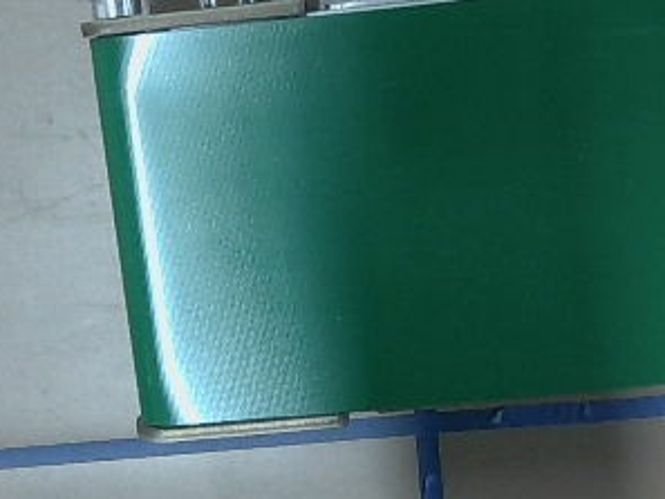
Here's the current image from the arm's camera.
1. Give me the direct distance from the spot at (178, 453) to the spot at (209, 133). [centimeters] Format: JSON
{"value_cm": 17.4}
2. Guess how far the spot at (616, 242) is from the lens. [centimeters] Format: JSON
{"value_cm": 38.6}
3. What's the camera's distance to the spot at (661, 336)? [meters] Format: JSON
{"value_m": 0.394}
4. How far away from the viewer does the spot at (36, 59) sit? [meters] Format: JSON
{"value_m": 0.437}
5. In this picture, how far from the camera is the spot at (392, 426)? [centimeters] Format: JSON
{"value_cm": 47.8}
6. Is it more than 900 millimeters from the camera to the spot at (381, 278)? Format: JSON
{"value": false}
